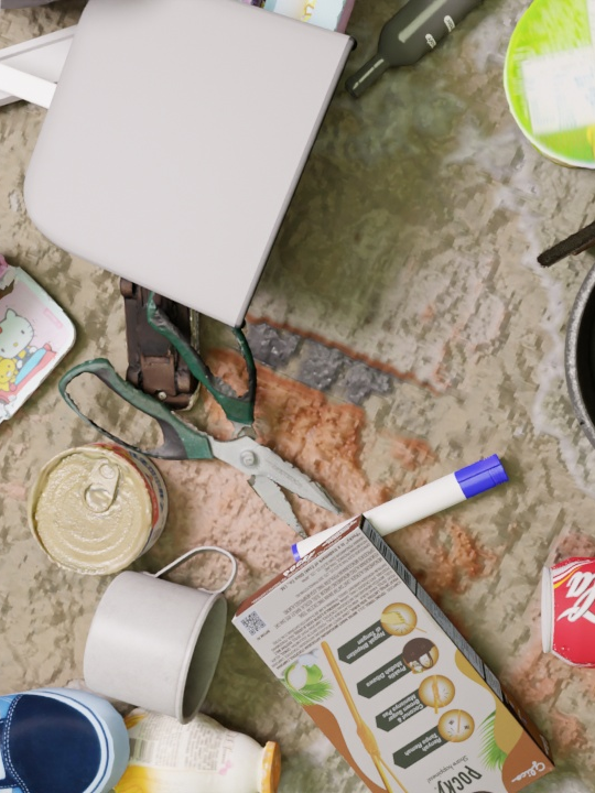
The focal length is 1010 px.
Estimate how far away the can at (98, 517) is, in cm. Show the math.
Endpoints: (27, 509), (168, 509)
Physical size ≈ 9.3 cm
Size in pixels = 168 - 27 = 141 px
Depth = focal length × physical size / size in pixels = 1010 × 9.3 / 141 = 66.6 cm
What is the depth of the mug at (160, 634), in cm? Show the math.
Endpoints: (200, 546), (147, 710)
Physical size ≈ 11.2 cm
Size in pixels = √((200 - 147)² + (710 - 546)²) = 172 px
Depth = focal length × physical size / size in pixels = 1010 × 11.2 / 172 = 65.8 cm
